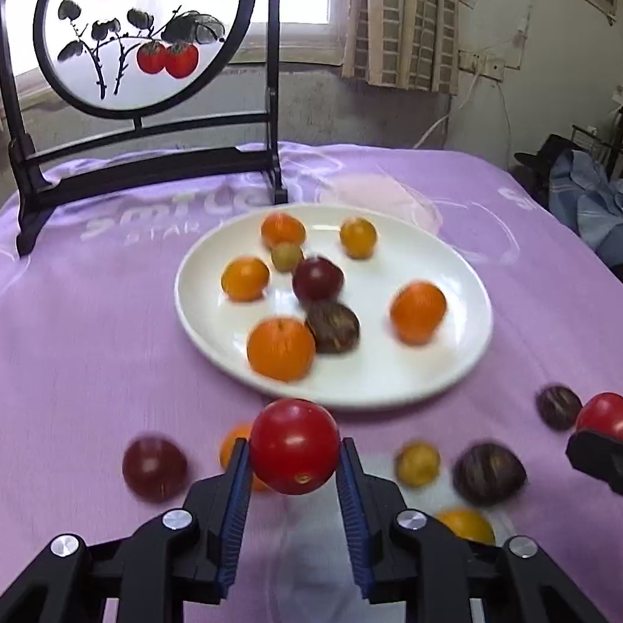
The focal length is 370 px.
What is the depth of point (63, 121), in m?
0.759
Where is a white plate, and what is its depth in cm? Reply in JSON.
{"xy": [450, 378], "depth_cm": 21.5}
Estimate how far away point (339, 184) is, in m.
0.455
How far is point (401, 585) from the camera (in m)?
0.064
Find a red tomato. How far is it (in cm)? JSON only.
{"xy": [296, 445], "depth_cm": 10.4}
